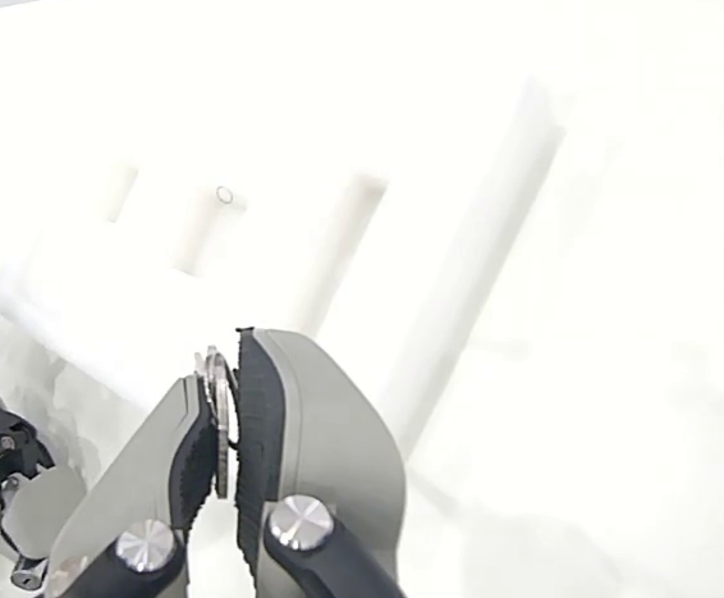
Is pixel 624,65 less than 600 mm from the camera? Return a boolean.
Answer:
true
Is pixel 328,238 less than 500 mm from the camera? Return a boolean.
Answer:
true
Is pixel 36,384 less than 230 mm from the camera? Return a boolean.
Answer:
false
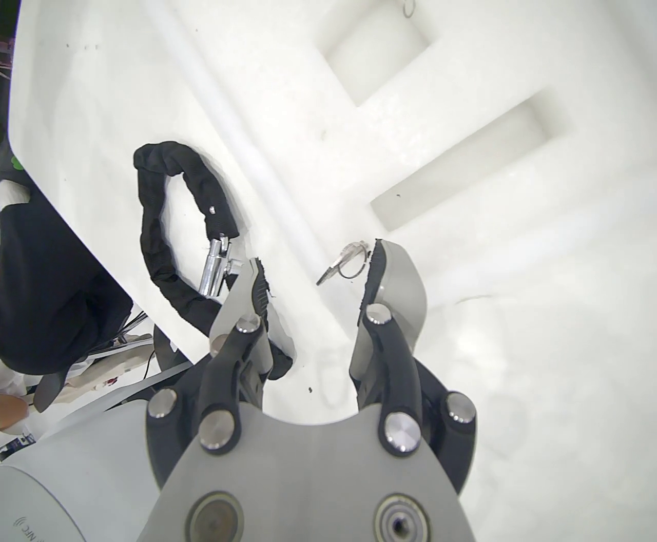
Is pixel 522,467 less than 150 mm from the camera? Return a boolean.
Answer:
false
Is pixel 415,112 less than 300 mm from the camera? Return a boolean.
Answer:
true
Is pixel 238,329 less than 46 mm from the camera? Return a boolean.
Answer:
false
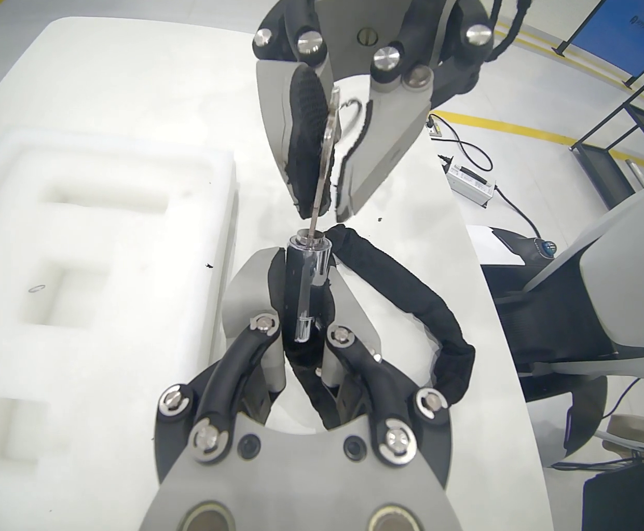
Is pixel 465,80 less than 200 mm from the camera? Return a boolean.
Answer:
true
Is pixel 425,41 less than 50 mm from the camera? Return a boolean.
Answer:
false
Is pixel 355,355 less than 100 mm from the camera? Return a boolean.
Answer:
true
